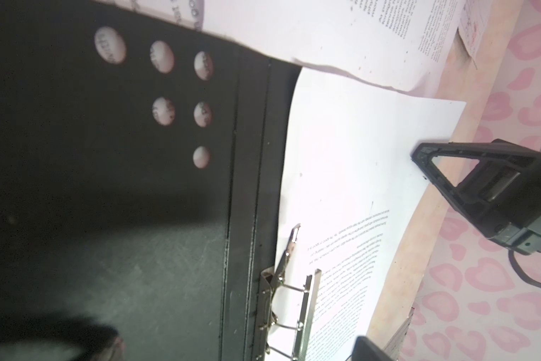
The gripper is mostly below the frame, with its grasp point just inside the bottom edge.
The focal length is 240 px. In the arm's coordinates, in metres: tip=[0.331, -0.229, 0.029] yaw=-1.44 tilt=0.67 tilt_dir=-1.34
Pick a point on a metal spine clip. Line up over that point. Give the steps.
Metal spine clip: at (271, 276)
Going straight down, the gripper lands at: (200, 312)
Gap right in the picture ≈ 0.047 m
Gap up in the picture ≈ -0.003 m
Picture right, in the arm's axes = (cos(yaw), sin(yaw)) = (cos(-1.44), sin(-1.44)) = (0.130, -0.991)
Picture up, in the arm's axes = (-sin(yaw), cos(yaw)) = (0.991, 0.130)
Move = gap right × picture right + gap up × picture up = 0.047 × (0.130, -0.991) + (-0.003) × (0.991, 0.130) = (0.003, -0.047) m
Target = tip + move = (0.331, -0.229) + (0.003, -0.047) = (0.334, -0.276) m
Length of the move = √(0.003² + (-0.047)²) = 0.047 m
Lined up to begin with (within 0.02 m)? 0.047 ≥ 0.02, so no
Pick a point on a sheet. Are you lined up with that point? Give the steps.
Sheet: at (354, 184)
Going straight down, the gripper lands at: (200, 312)
Gap right in the picture ≈ 0.134 m
Gap up in the picture ≈ 0.033 m
Picture right, in the arm's axes = (cos(yaw), sin(yaw)) = (cos(-1.44), sin(-1.44)) = (0.130, -0.991)
Picture up, in the arm's axes = (-sin(yaw), cos(yaw)) = (0.991, 0.130)
Move = gap right × picture right + gap up × picture up = 0.134 × (0.130, -0.991) + 0.033 × (0.991, 0.130) = (0.050, -0.129) m
Target = tip + move = (0.331, -0.229) + (0.050, -0.129) = (0.381, -0.358) m
Length of the move = √(0.050² + (-0.129)²) = 0.138 m
Lined up (within 0.02 m)? 0.138 ≥ 0.02, so no
